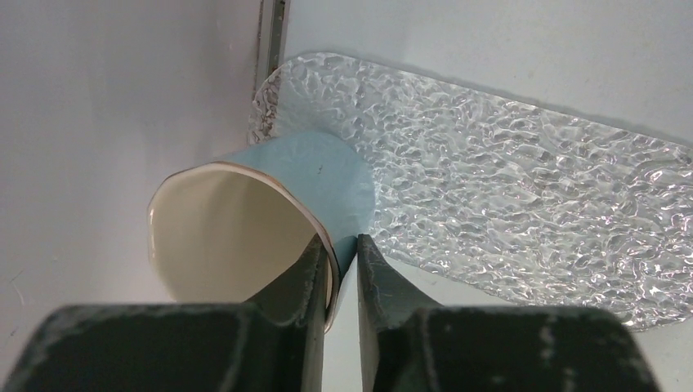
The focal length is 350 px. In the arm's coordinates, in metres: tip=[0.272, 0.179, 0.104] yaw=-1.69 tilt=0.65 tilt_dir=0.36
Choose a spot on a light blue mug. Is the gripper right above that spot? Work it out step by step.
Light blue mug: at (241, 208)
Where the gripper would land: (391, 187)
Offset right in the picture ≈ -0.052 m
Offset up in the picture ≈ 0.009 m (as if seen from straight overhead; perspective puts the point's pixel below the landing spot)
Picture right, in the arm's axes = (cos(yaw), sin(yaw)) = (cos(-1.69), sin(-1.69)) = (-0.119, -0.993)
Picture up, in the arm's axes = (-sin(yaw), cos(yaw)) = (0.993, -0.119)
Move = offset right × picture right + offset up × picture up = -0.052 × (-0.119, -0.993) + 0.009 × (0.993, -0.119) = (0.015, 0.051) m
Goal = tip + move = (0.272, 0.179) + (0.015, 0.051) = (0.287, 0.230) m
Length of the move = √(0.015² + 0.051²) = 0.053 m
Lined up (within 0.02 m)? 0.053 ≥ 0.02, so no
